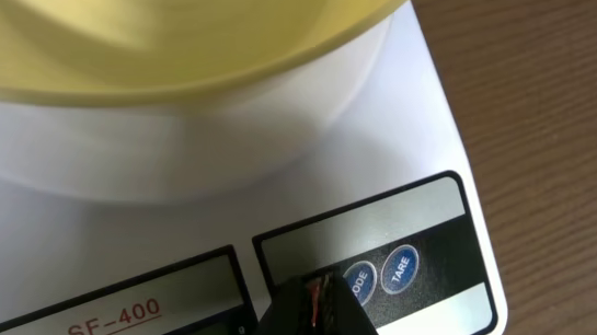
What's the camera depth reading for the scale located at (410,141) (m)? Just the number.
0.110
distance from camera to the spot at pixel (71,257) (m)? Just the number.
0.094
Does the spot at pixel (197,257) or the spot at pixel (457,22) sit farther from the camera?
spot at pixel (457,22)
Between the spot at pixel (71,257) and the scale located at (410,141), what's the distance (m)? Just the number.
0.100
